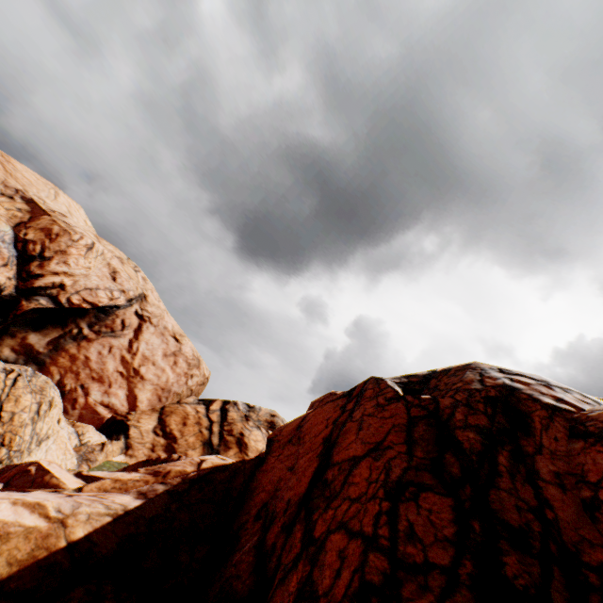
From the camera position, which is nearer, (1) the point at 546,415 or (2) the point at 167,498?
(1) the point at 546,415

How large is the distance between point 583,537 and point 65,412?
1537 inches

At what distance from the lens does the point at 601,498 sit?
6.64 metres

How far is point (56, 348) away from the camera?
1242 inches

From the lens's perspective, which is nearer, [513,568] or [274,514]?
[513,568]

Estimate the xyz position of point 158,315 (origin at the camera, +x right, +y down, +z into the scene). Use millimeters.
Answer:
(-18938, 1812, 40000)

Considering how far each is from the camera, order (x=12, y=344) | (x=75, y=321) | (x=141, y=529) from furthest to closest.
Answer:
(x=75, y=321) → (x=12, y=344) → (x=141, y=529)

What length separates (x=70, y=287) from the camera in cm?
3147

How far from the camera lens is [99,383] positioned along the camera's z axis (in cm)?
3316

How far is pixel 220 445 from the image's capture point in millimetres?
33844

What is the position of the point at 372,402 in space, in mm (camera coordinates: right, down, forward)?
(2682, 3819, 11367)

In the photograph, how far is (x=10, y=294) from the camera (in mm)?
27891

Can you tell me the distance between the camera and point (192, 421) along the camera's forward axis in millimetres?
35875

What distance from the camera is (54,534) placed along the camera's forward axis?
8211 mm

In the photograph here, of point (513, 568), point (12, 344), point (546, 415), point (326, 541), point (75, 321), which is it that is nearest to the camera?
point (513, 568)

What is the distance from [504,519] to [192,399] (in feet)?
129

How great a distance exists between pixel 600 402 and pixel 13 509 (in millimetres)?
17695

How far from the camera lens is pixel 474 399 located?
970 centimetres

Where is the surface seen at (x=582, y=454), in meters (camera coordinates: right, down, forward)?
(7.11, 3.87, 7.62)

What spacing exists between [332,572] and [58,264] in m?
36.1

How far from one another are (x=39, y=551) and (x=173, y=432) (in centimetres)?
2834

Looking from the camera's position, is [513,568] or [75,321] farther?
[75,321]

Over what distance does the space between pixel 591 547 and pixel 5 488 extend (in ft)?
66.4
